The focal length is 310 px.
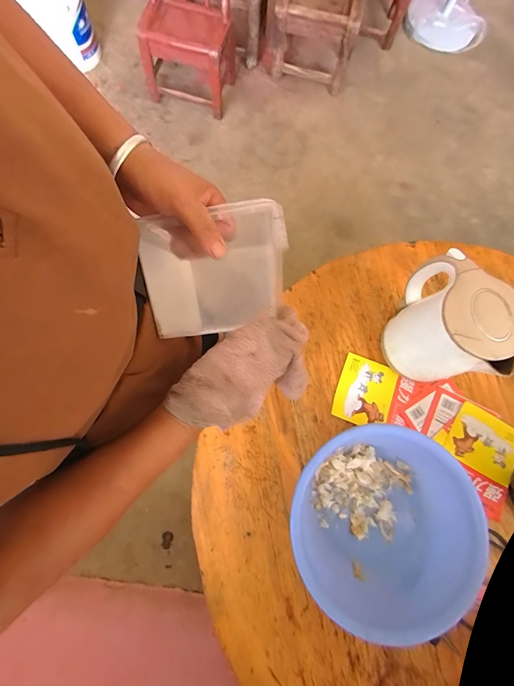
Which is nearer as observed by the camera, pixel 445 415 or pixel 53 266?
pixel 53 266

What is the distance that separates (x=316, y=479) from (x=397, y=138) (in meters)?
1.694

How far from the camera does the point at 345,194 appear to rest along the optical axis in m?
1.505

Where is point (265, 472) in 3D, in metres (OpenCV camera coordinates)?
(0.017, 0.269, 0.635)

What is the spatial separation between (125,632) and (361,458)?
2.779ft

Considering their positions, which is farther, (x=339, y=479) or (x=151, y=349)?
(x=339, y=479)

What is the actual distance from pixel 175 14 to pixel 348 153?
3.202 feet

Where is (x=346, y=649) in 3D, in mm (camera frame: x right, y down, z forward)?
(166, 566, 567)

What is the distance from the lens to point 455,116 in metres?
1.602

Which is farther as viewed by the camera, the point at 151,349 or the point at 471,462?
the point at 471,462

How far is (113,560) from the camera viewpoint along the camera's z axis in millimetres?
1084

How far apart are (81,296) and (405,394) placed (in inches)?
26.30

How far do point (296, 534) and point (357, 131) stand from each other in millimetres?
1751

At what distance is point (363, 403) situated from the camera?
67.2 cm

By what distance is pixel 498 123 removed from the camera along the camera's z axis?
1558 millimetres

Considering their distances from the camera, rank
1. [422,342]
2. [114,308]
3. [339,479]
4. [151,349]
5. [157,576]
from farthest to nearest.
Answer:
[157,576], [339,479], [422,342], [151,349], [114,308]

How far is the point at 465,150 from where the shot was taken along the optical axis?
5.125 feet

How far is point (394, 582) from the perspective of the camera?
1.838ft

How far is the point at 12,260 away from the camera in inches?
6.43

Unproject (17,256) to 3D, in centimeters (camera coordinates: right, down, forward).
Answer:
(-12.9, -4.7, 16.5)

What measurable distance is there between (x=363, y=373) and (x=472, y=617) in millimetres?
501

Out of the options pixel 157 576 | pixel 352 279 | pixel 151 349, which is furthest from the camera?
pixel 157 576

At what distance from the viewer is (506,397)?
68.8cm
